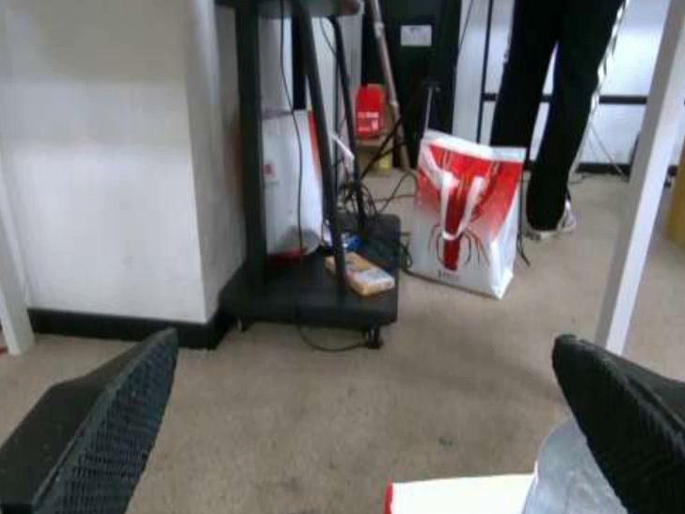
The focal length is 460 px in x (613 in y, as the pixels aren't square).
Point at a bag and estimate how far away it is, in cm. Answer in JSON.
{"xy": [469, 183], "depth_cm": 119.3}
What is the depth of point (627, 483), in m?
0.095
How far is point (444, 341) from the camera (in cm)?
106.7
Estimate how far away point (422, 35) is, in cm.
249.1
